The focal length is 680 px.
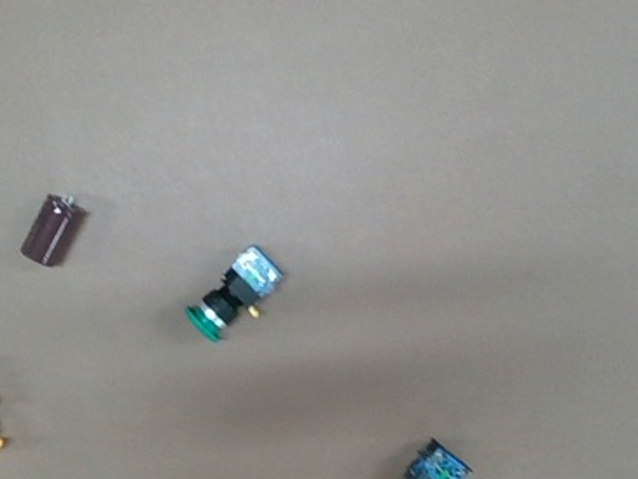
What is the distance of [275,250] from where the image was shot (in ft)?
1.787

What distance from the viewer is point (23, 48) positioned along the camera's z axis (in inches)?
20.52

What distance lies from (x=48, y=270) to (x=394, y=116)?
30.4 centimetres

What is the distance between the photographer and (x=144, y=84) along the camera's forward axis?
0.530 meters

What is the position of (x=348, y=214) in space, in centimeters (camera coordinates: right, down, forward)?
(2.3, -2.0, 54.8)

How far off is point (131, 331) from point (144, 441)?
0.308 ft

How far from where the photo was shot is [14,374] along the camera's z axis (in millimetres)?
533

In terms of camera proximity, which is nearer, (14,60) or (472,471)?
(14,60)

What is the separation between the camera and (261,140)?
539 mm

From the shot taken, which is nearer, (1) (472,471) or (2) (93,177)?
(2) (93,177)

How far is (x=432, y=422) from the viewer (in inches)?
22.12

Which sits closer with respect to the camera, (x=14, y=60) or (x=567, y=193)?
(x=14, y=60)

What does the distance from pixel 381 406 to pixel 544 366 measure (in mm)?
136

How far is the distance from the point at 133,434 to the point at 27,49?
32.2 centimetres

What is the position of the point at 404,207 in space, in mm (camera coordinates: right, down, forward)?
(67, -25, 551)

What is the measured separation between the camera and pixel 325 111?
21.35 inches

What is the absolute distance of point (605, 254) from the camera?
0.566 meters

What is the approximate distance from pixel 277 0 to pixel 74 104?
7.03 inches

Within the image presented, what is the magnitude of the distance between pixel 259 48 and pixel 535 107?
0.222 metres

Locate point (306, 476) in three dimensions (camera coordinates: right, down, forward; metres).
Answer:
(-0.010, 0.198, 0.556)

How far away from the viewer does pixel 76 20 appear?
523 mm
